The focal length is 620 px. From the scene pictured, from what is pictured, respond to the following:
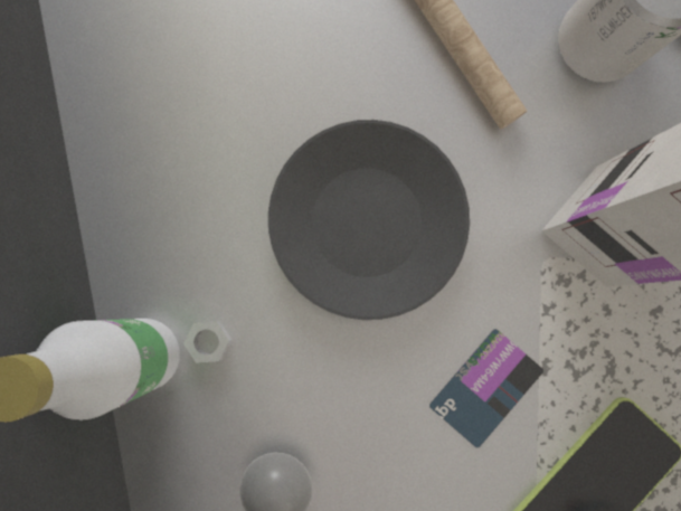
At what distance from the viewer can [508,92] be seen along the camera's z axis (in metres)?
0.52

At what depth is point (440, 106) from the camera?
53.8 cm

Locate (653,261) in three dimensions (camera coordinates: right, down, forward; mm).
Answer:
(209, 4, 429)

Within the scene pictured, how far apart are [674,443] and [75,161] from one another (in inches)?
21.50

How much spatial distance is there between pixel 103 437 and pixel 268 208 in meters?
0.22

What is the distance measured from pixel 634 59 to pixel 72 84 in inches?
17.90

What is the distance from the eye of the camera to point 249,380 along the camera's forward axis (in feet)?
1.68

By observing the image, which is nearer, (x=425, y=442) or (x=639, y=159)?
(x=639, y=159)

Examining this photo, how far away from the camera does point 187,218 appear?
52.1 centimetres

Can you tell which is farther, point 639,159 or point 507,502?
point 507,502

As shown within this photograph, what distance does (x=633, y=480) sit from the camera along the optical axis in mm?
508

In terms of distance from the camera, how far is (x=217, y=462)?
0.50 metres

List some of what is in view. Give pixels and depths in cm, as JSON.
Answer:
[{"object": "nut", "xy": [198, 351], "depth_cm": 49.7}, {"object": "can", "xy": [640, 7], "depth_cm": 43.7}, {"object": "phone", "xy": [596, 486], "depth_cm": 50.6}, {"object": "ball", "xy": [275, 491], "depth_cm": 45.0}]

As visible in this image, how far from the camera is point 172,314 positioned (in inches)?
20.21

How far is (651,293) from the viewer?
1.740 feet

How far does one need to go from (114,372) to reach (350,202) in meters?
0.24

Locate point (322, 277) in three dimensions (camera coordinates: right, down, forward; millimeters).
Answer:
(-15, 18, 510)
